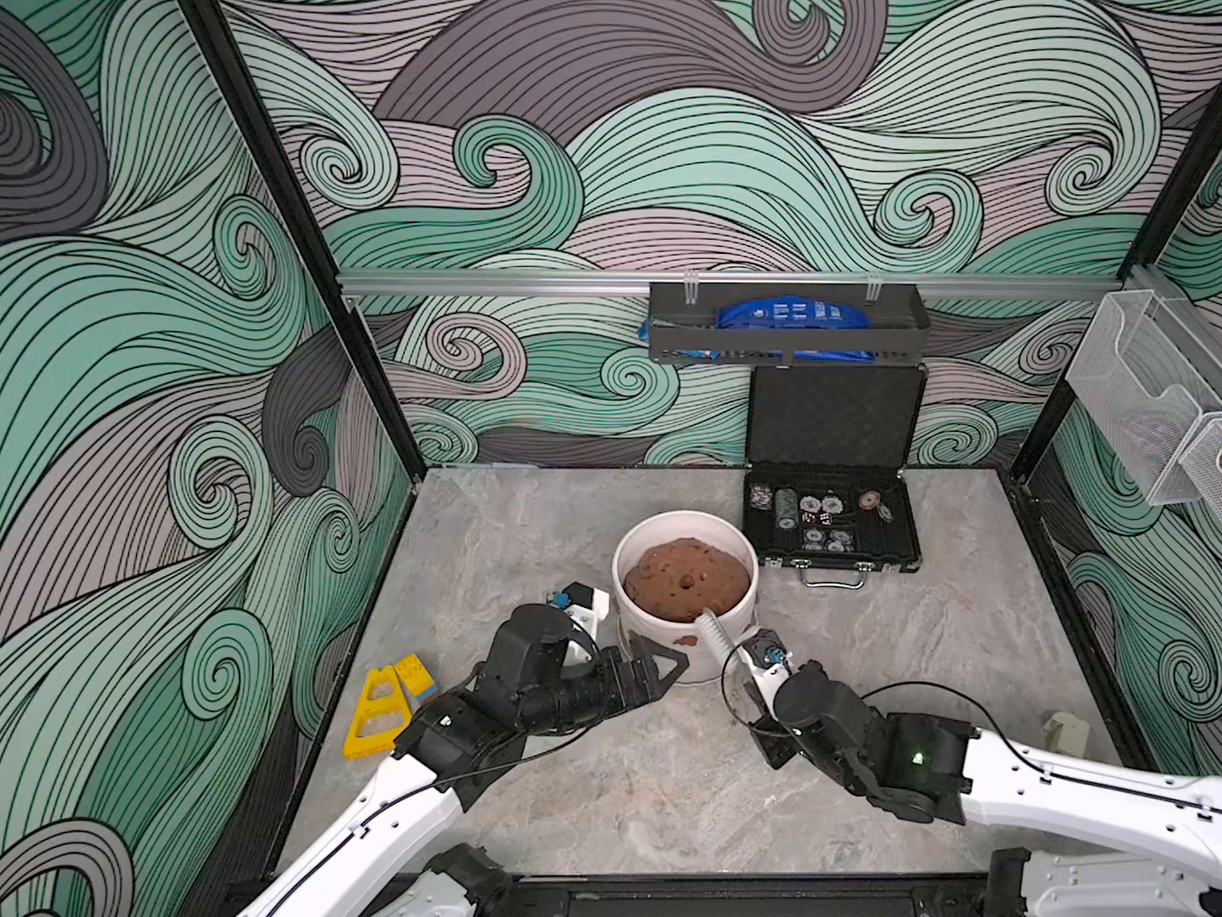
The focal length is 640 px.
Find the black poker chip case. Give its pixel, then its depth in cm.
(826, 490), 118.5 cm
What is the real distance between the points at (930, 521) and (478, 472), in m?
0.853
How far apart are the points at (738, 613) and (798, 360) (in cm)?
36.5
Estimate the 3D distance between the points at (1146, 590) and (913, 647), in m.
0.349
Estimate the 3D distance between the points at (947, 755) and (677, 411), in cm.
80.1
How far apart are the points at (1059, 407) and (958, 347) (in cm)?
23.2
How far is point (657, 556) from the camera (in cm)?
96.6
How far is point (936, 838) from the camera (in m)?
0.813
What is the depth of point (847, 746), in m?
0.552
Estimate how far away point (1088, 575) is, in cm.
108.9
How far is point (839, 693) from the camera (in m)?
0.545
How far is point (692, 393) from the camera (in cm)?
115.7
